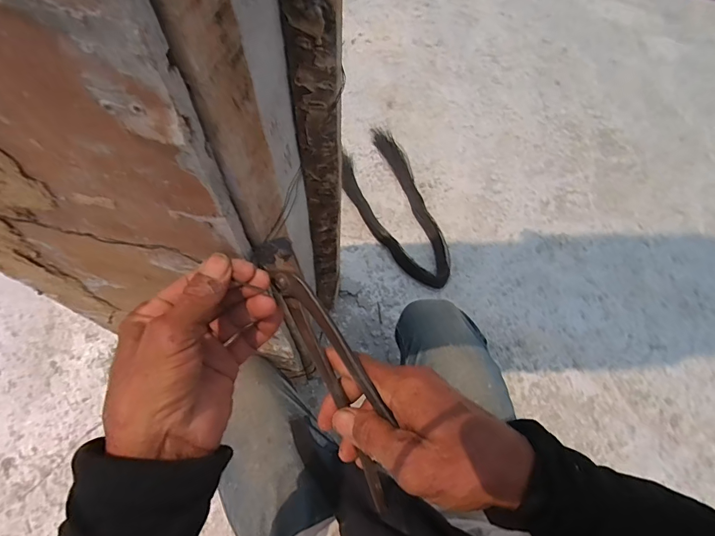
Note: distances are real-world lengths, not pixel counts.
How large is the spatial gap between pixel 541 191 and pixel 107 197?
107.6 centimetres

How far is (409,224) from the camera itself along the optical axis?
101.1 centimetres

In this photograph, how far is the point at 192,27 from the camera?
0.500 feet

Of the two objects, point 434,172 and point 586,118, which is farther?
point 586,118

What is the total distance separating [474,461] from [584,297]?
2.816ft

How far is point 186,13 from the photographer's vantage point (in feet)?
0.483

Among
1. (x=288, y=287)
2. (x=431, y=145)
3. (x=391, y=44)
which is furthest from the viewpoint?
(x=391, y=44)

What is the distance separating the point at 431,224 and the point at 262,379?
594mm

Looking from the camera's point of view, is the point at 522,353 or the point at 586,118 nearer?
the point at 522,353

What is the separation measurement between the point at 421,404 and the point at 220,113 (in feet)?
0.637

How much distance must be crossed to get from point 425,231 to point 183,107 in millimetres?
862

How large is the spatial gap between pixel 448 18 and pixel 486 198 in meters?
0.773

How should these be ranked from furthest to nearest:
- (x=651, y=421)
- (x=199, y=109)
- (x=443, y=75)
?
(x=443, y=75) → (x=651, y=421) → (x=199, y=109)

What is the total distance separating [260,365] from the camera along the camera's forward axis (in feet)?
1.959

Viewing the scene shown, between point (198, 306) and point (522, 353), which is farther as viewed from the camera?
point (522, 353)

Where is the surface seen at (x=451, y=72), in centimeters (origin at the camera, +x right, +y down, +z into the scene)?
(30.8, -63.4, 129.4)

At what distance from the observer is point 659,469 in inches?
30.39

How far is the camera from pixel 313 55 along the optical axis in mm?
332

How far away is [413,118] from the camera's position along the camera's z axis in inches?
46.47

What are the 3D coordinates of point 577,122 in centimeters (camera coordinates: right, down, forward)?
(68.0, -44.8, 121.4)

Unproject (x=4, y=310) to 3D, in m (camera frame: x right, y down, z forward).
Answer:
(-0.738, 0.089, 0.862)

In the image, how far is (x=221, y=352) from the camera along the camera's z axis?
0.964 ft

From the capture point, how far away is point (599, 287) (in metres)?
0.950
